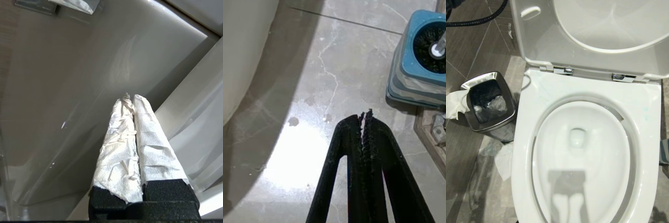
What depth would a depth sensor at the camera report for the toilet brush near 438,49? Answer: Somewhere near 49.2 centimeters.
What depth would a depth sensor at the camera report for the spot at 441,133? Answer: Somewhere near 57.8 centimeters.
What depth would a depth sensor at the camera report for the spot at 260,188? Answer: Somewhere near 60.5 centimeters.
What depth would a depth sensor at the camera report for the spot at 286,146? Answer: Somewhere near 62.3 centimeters.
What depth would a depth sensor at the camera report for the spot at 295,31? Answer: Somewhere near 66.7 centimeters.
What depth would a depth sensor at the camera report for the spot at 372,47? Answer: Somewhere near 67.2 centimeters.
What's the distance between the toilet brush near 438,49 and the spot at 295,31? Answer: Close to 28.8 centimeters.
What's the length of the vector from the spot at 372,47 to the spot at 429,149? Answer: Roughly 22.0 centimeters in a straight line.
